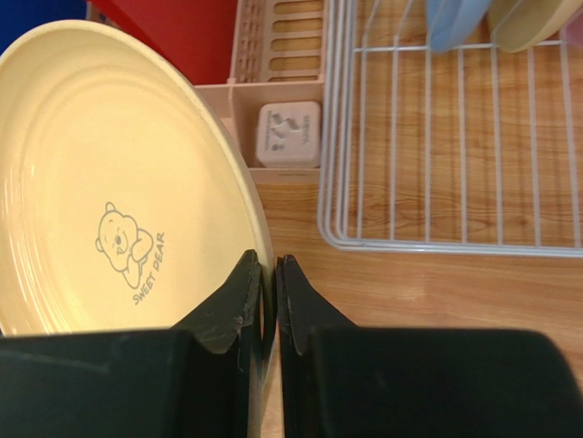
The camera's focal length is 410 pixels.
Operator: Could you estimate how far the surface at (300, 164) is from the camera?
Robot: ~365 millimetres.
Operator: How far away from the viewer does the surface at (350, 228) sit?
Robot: ~398 millimetres.
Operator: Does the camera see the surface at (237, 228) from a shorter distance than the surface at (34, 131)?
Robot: Yep.
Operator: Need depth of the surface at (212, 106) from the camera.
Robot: ~369 millimetres.
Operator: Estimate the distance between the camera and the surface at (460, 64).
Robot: ~411 millimetres.
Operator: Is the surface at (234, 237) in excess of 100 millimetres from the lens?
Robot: Yep.
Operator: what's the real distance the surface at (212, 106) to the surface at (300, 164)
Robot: ~98 millimetres.
